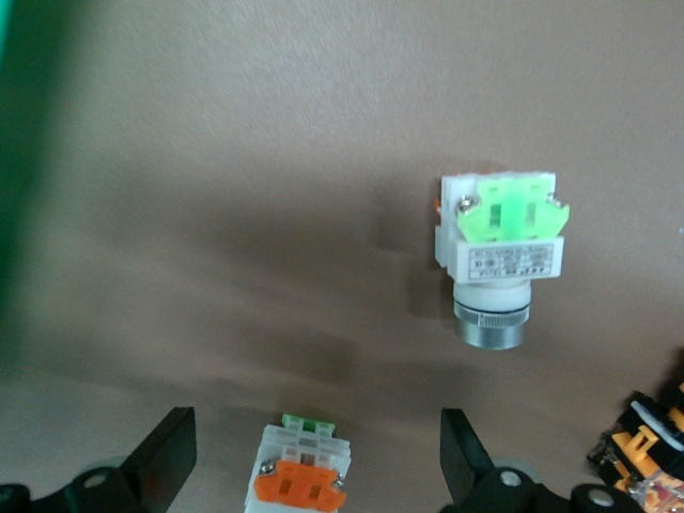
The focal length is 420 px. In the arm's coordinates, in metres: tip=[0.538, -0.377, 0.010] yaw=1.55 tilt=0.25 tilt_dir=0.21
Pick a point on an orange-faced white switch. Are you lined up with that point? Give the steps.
Orange-faced white switch: pixel (300, 471)
Where the gripper would land: (319, 391)
Error right in the image ≈ -0.009 m
Error up in the image ≈ -0.028 m
Image right, in the arm's axes = (cos(yaw), sin(yaw)) = (cos(1.55), sin(1.55)) = (0.021, 1.000)
Image up, in the arm's axes = (-sin(yaw), cos(yaw)) = (-1.000, 0.021)
Move = error right * image right + error up * image up = -0.009 * (0.021, 1.000) + (-0.028) * (-1.000, 0.021) = (0.028, -0.010) m
Goal = tip + move = (0.538, -0.377) + (0.028, -0.010) = (0.566, -0.387) m
Distance to move = sqrt(0.028^2 + (-0.010)^2) = 0.030 m
Lined up (within 0.02 m)? 0.030 >= 0.02, so no
